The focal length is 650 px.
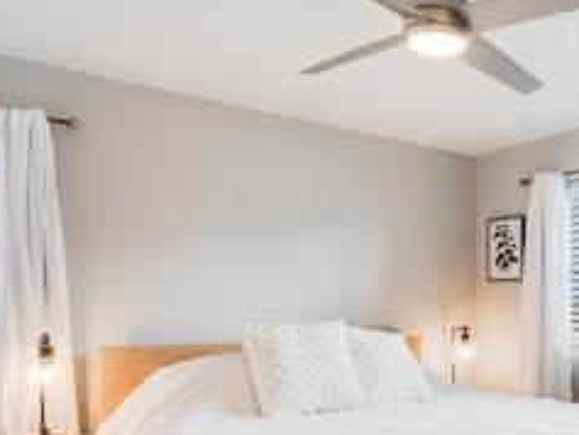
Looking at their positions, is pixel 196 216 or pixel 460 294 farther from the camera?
pixel 460 294

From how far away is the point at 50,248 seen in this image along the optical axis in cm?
359

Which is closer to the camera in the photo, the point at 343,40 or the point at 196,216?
the point at 343,40

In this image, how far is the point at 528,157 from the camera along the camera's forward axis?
14.7ft

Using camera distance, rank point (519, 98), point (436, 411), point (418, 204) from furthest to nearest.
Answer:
point (418, 204)
point (519, 98)
point (436, 411)

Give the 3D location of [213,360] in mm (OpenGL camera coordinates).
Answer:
(-348, -743, -3497)

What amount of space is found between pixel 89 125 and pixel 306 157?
122cm

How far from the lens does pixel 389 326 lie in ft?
14.9

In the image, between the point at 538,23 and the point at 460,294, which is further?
the point at 460,294

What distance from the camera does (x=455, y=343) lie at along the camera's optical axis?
4693 mm

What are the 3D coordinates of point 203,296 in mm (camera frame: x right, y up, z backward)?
(-437, -477, -4007)

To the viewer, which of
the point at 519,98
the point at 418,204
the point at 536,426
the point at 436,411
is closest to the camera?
the point at 536,426

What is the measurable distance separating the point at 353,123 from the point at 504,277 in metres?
1.51

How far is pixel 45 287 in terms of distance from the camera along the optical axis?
11.8 ft

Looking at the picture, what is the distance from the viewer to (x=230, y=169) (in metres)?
4.19

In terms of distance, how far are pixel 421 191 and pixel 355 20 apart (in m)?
2.04

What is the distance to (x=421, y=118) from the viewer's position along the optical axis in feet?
13.8

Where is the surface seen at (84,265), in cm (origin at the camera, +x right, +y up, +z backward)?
(-97, -28, -376)

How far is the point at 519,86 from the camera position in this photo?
8.34 ft

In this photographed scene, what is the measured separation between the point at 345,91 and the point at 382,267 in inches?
51.3

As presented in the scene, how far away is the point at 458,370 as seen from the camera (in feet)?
15.5

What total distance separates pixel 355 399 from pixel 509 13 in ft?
6.80

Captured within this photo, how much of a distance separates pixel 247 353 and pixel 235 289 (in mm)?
637
